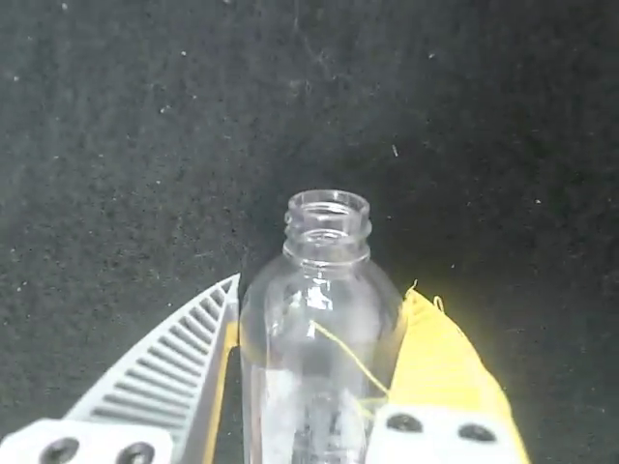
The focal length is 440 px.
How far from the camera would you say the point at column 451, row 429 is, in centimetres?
Around 7.5 cm
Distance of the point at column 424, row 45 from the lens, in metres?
Around 0.112 m
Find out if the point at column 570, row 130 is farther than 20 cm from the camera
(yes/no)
No
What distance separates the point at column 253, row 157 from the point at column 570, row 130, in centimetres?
Around 8.6 cm
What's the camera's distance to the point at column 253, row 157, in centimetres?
Around 12.5 cm
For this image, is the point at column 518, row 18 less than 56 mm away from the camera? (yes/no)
No
